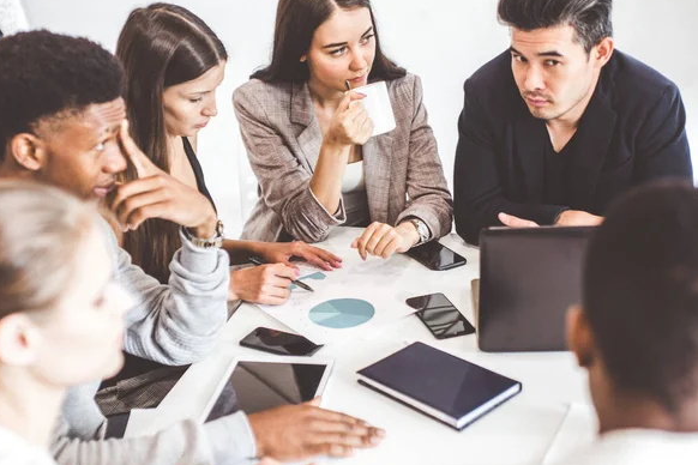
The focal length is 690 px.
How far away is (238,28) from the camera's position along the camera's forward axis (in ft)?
9.52

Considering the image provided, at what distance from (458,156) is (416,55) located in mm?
1384

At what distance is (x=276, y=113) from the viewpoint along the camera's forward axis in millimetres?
1782

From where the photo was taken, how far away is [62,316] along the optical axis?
27.6 inches

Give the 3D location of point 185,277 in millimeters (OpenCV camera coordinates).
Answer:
(-277, 76, 1167)

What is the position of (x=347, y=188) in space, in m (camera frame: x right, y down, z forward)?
(0.00, -0.12, 1.93)

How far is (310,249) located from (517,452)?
714 mm

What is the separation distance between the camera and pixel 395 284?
4.42 feet

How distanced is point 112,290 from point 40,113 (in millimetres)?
371

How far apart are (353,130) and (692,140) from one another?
1.90 metres

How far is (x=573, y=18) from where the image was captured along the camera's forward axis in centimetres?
144

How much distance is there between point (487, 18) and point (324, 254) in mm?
1722

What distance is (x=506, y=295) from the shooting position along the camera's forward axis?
3.54ft

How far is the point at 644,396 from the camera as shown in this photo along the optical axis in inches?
23.1

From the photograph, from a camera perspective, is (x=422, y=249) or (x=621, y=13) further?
(x=621, y=13)

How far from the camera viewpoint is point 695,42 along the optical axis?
266 centimetres

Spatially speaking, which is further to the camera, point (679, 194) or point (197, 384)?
point (197, 384)

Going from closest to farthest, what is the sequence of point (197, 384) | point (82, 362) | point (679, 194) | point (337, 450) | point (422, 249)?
point (679, 194) < point (82, 362) < point (337, 450) < point (197, 384) < point (422, 249)

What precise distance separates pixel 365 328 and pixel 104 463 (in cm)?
47

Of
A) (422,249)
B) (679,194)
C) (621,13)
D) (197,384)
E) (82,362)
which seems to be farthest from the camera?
(621,13)

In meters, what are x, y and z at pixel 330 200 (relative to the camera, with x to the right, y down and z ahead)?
(-0.04, -0.08, 1.64)

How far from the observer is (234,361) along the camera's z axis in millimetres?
1117

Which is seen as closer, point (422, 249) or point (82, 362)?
point (82, 362)
